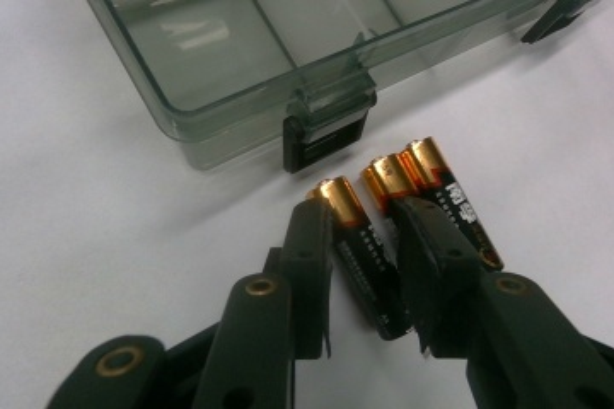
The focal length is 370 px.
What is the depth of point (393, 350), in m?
0.116
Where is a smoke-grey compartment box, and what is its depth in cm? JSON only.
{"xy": [241, 63], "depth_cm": 12.3}
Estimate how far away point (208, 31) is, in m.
0.123
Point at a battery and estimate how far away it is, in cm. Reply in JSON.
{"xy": [374, 276], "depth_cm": 9.5}
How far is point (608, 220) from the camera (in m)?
0.151
